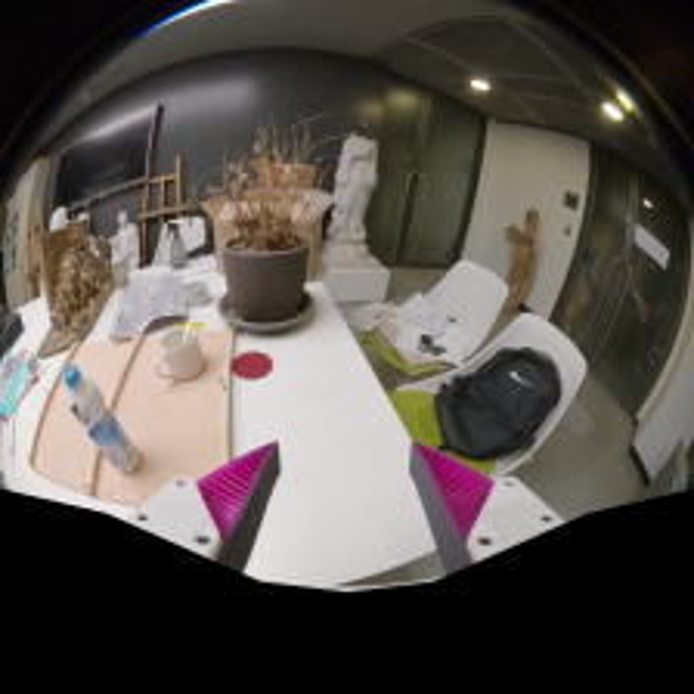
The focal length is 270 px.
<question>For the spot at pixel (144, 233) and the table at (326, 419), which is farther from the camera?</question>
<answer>the spot at pixel (144, 233)</answer>
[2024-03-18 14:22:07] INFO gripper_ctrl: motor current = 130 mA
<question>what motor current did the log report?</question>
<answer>130 mA</answer>
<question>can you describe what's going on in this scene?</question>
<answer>it's a fisheye view of a room that looks like an art studio, with a cluttered white table in front and two pink-and-grey gripper fingers at the bottom. the table holds things like a potted plant, a mug, a plastic bottle and papers. behind and beside it there are statues, white chairs, a dark wall and glass doors.</answer>
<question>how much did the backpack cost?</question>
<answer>can't tell from the photo</answer>
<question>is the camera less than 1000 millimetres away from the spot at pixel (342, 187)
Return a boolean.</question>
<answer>false</answer>
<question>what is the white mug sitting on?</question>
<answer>the mug is on a light wooden board on the table.</answer>
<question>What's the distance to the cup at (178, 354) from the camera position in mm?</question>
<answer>448 millimetres</answer>
